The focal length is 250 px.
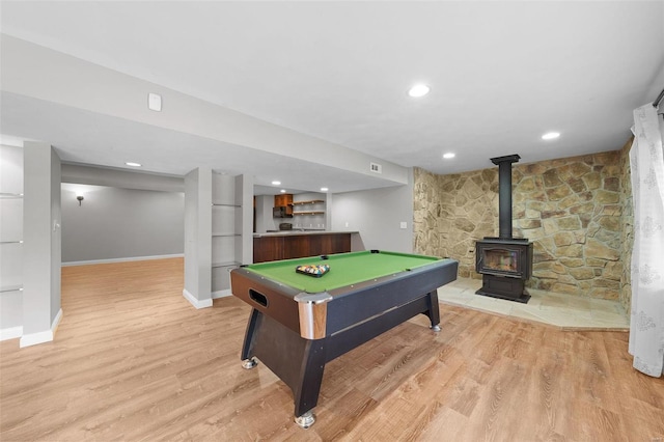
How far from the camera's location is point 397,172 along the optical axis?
463cm

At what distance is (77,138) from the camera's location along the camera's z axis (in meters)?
2.27

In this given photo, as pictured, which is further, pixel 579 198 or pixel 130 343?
pixel 579 198

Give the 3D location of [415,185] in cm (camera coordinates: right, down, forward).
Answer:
(163, -70, 479)

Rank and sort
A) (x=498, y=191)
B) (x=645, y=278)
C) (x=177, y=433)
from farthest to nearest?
(x=498, y=191) → (x=645, y=278) → (x=177, y=433)

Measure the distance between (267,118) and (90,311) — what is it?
3.50 metres

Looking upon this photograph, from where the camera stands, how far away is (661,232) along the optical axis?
1983 mm

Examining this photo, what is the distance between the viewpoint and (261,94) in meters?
2.08

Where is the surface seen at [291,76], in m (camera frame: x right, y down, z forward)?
(-0.30, -1.07, 1.82)

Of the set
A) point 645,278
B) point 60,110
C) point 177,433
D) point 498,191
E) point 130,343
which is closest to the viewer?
point 177,433

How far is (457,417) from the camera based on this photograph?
1.56 m

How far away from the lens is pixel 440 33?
140cm

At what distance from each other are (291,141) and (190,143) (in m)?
1.03

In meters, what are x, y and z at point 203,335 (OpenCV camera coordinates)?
(-1.39, 1.24, 2.66)

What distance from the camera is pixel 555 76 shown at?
180 cm

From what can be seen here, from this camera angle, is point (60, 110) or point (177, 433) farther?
point (60, 110)

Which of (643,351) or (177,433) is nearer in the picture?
(177,433)

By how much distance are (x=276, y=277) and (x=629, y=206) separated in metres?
4.30

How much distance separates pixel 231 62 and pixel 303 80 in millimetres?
505

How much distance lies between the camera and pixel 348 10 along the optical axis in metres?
1.26

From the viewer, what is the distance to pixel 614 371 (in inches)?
80.0

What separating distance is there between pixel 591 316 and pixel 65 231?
10.8 m

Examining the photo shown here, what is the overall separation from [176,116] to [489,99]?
268 centimetres
